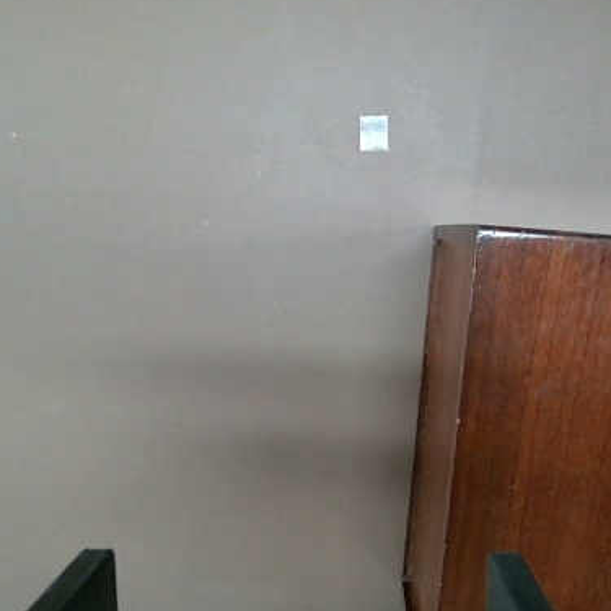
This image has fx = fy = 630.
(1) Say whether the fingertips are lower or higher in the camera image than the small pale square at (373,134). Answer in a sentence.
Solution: In the camera image, the fingertips appear lower than the small pale square at (373,134).
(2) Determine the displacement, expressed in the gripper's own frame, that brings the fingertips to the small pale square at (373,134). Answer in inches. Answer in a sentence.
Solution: You'd move 1.4 inches to the right, 7.9 inches up and 15.6 inches forward.
